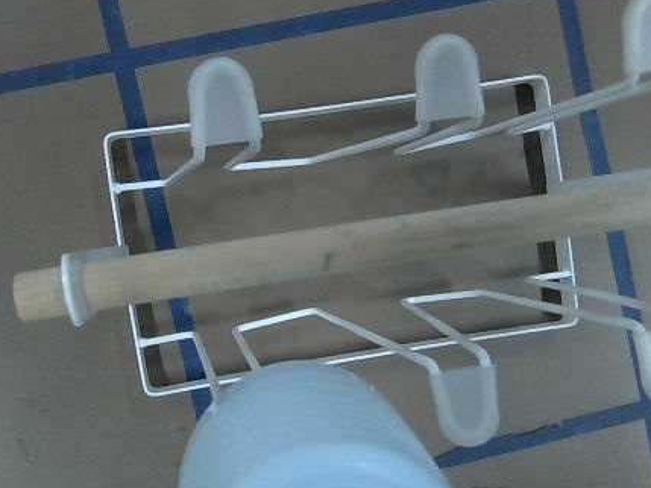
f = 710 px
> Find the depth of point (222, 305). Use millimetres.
356 mm
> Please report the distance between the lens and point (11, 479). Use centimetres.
34.0 cm
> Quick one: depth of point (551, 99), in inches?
15.1 in
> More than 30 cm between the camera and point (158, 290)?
No
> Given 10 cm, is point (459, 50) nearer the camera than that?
No
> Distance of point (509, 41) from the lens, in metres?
0.381 m
